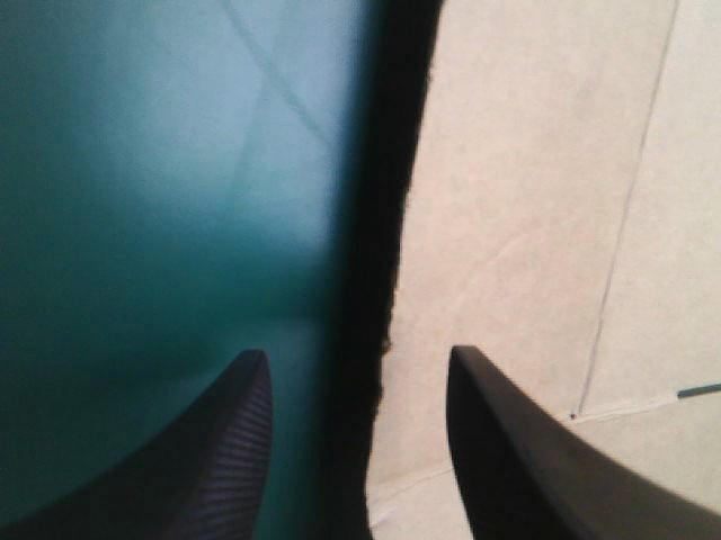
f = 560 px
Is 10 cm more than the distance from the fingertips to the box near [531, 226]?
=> yes
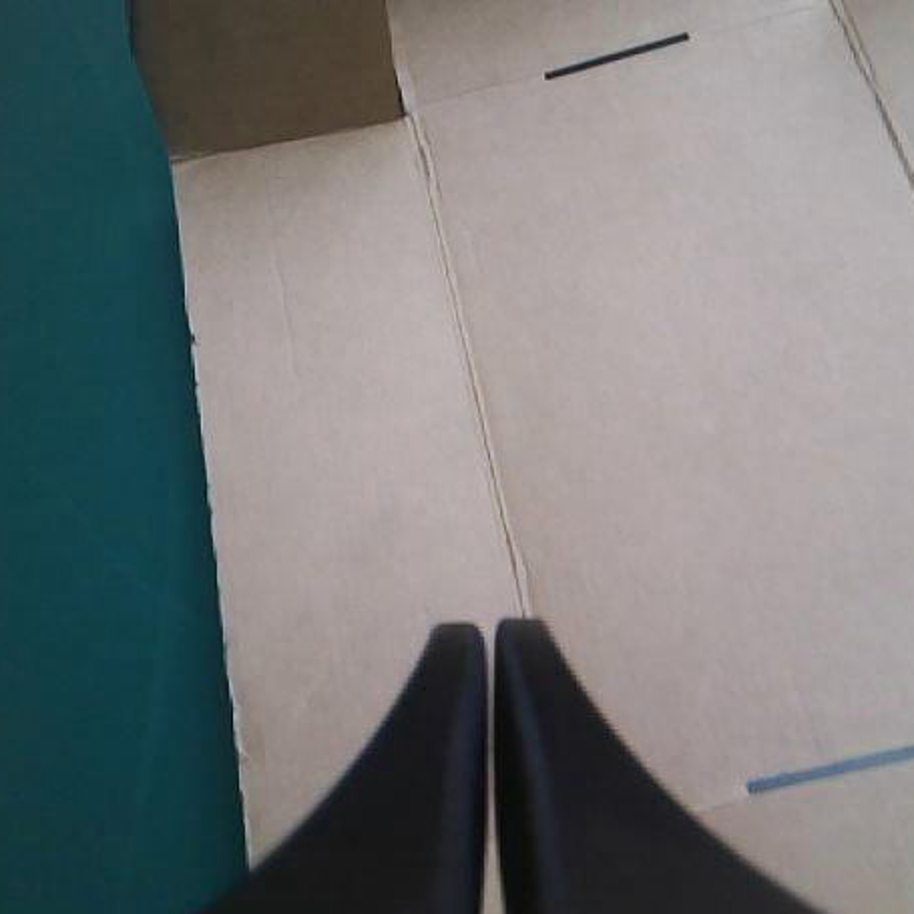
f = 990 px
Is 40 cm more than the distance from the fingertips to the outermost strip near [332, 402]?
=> yes
